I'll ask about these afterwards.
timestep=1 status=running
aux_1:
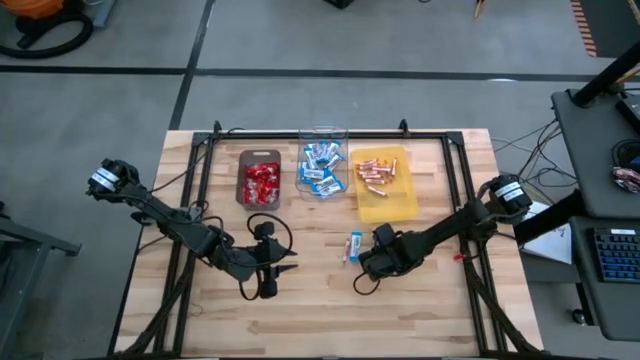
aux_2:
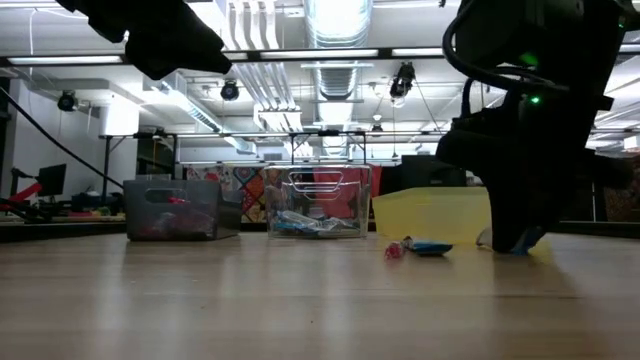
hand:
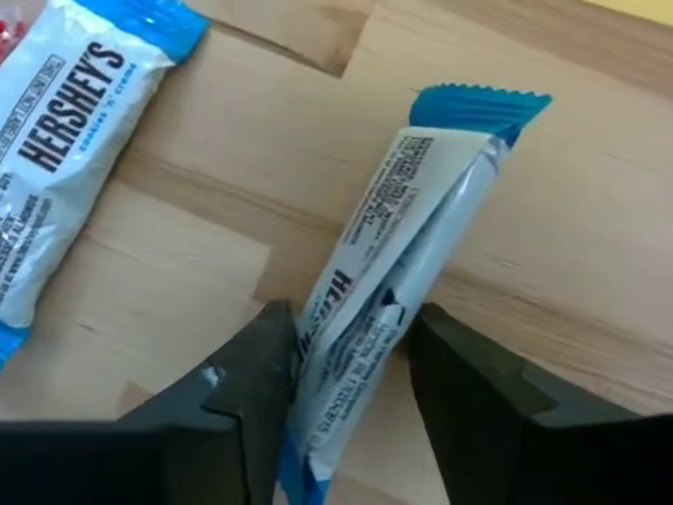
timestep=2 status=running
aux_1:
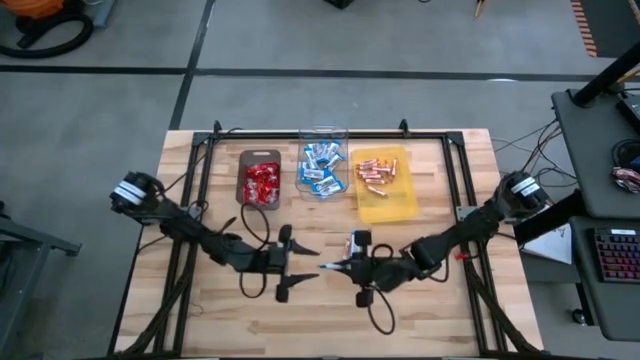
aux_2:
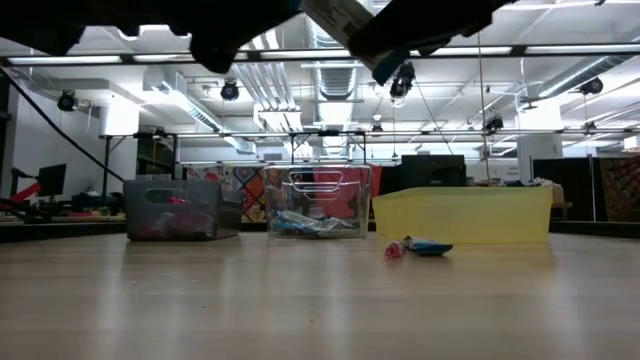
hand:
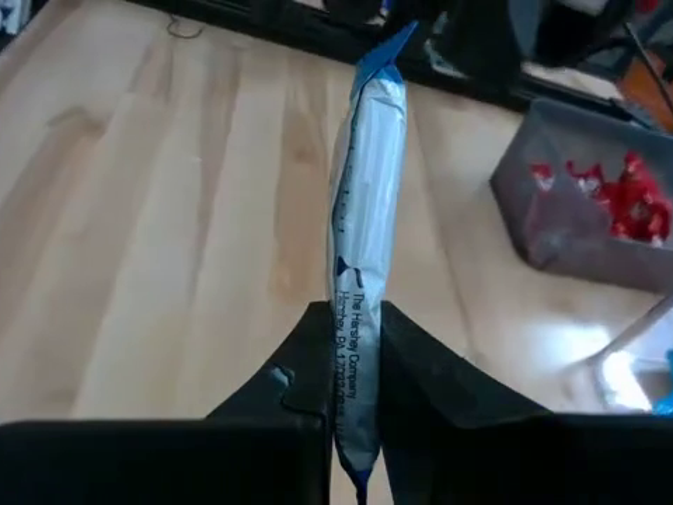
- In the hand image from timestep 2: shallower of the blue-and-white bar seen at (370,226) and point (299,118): The blue-and-white bar seen at (370,226)
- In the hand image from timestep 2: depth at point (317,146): 40.5cm
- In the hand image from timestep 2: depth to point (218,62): 44.0cm
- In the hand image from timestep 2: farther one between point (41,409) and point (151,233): Point (151,233)
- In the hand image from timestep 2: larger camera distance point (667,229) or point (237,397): Point (667,229)
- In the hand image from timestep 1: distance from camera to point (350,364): 8.1cm
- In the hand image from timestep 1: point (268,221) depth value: 9.9cm
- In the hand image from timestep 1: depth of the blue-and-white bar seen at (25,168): 8.7cm
